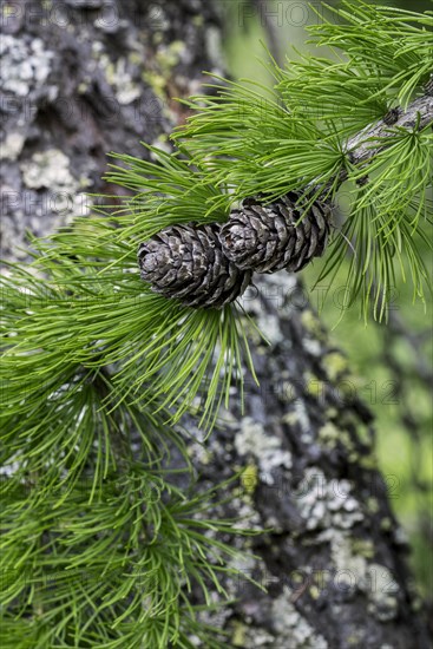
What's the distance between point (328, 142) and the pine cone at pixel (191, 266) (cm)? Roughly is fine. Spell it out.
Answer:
six centimetres
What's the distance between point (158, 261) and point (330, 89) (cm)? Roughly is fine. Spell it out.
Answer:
seven centimetres
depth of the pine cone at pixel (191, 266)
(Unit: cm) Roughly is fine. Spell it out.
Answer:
thirty-eight centimetres
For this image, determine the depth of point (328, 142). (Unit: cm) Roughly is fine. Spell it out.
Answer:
thirty-seven centimetres
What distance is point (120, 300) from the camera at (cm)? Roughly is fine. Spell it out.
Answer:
forty centimetres
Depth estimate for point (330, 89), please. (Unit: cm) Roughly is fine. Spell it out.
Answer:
thirty-seven centimetres
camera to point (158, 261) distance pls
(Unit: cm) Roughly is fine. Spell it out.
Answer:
thirty-seven centimetres
